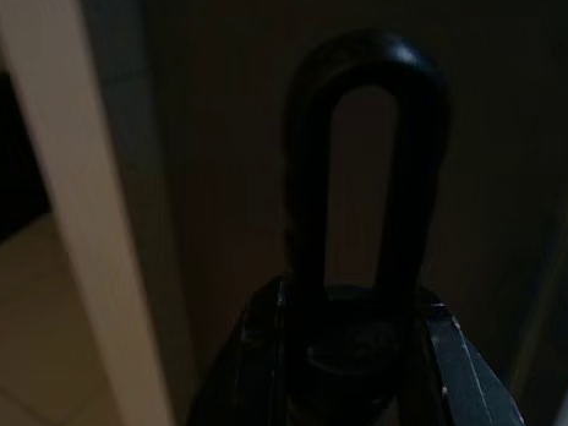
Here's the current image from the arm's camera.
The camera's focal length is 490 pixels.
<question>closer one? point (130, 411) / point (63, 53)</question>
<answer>Point (63, 53).</answer>
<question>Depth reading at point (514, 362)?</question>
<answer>45.6 cm.</answer>
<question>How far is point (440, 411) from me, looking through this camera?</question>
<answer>6.7 cm.</answer>
